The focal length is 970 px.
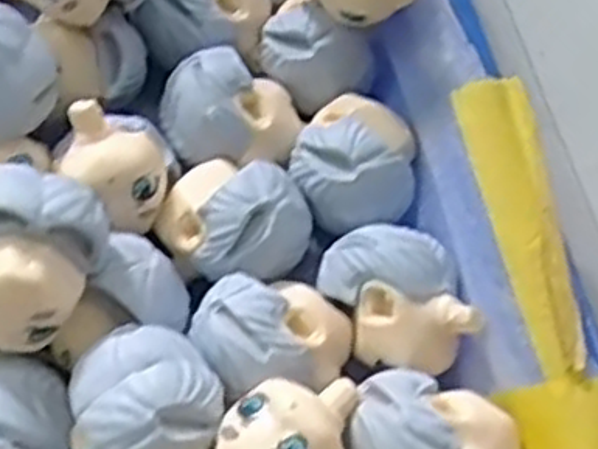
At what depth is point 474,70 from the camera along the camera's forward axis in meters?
0.177

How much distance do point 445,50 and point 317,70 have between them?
2.5 centimetres

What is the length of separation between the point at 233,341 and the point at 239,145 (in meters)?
0.042

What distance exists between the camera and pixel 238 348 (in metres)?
0.155

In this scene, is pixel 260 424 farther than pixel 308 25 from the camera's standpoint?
No

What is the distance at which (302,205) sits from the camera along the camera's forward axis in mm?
174

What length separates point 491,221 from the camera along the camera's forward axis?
6.48 inches

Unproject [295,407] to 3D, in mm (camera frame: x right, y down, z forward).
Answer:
(0, 27, 143)

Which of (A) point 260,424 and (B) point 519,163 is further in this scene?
(B) point 519,163

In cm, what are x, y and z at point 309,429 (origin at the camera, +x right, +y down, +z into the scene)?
(0.2, 3.0, 14.2)

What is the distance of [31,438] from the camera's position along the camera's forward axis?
5.85 inches

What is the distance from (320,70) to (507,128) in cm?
3.9

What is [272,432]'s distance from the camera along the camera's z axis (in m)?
0.143

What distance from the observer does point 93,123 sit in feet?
0.555

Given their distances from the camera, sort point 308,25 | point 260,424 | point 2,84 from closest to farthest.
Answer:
point 260,424
point 2,84
point 308,25

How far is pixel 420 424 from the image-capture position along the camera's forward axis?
0.484ft

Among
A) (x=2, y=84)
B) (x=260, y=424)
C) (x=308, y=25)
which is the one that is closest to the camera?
(x=260, y=424)

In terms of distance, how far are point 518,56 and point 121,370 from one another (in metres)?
0.123

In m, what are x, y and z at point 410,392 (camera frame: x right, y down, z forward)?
(0.018, 0.026, 0.153)

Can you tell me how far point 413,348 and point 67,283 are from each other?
58 mm

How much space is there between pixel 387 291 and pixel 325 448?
0.032 metres

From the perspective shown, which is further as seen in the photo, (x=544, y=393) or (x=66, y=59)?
(x=66, y=59)

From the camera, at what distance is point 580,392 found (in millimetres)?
150
